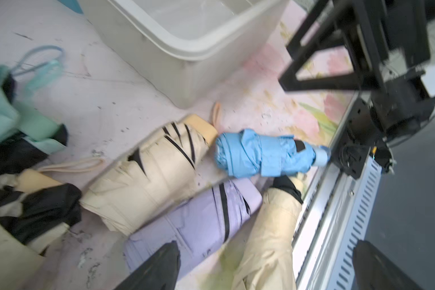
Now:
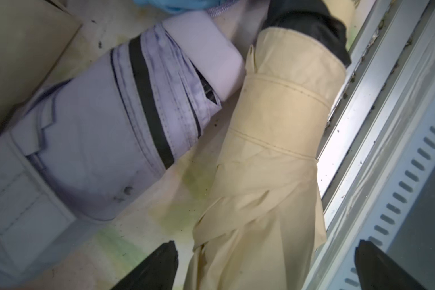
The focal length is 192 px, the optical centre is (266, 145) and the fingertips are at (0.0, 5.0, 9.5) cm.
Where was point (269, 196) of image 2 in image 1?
[274, 253]
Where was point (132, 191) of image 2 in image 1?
[209, 252]
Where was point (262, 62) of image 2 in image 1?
[272, 199]
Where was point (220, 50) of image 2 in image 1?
[254, 193]
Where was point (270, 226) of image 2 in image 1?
[275, 266]
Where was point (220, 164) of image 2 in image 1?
[251, 241]
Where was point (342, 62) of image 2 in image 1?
[300, 203]
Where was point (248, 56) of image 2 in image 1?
[264, 196]
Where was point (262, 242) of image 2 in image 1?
[272, 273]
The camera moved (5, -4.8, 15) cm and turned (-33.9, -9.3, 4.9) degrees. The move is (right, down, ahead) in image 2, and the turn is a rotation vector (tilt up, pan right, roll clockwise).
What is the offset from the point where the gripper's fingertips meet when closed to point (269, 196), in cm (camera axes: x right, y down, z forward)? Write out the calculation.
In image 1: (274, 253)
Lens distortion: small, but non-square pixels can throw off triangulation
Depth ≈ 8.8 cm
Right of the camera = (x - centre x) * depth / focal length = (269 - 266) * 8.8 / 192 = 0.1 cm
Down from the camera = (y - centre y) * depth / focal length = (196 - 145) * 8.8 / 192 = 2.3 cm
Offset = (right, down, depth) - fingertips = (0.1, 2.3, 8.8) - (0.0, 5.0, 9.5) = (0.1, -2.7, -0.7) cm
Would the fingertips close on that exact spot? no
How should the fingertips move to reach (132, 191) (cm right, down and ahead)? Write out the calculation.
In image 1: (209, 252)
Lens distortion: small
Corrected for the turn = (209, 252) rotated by (33.9, 9.3, -4.9) degrees = (251, 130)
Disparity in x = 251 - 132 = 119 px
Pixels from centre = 251 - 266 = -15 px
Depth = (focal length * move right - pixels from centre * move ahead) / disparity = (192 * 5 - (-15) * 15) / 119 = (960 - (-225)) / 119 = 1185 / 119 = 10.0 cm
Right of the camera = (x - centre x) * depth / focal length = (132 - 266) * 10.0 / 192 = -7.0 cm
Down from the camera = (y - centre y) * depth / focal length = (191 - 145) * 10.0 / 192 = 2.4 cm
Offset = (right, down, depth) - fingertips = (-7.0, 2.4, 10.0) - (0.0, 5.0, 9.5) = (-7.0, -2.6, 0.5) cm
Would the fingertips close on that exact spot? no
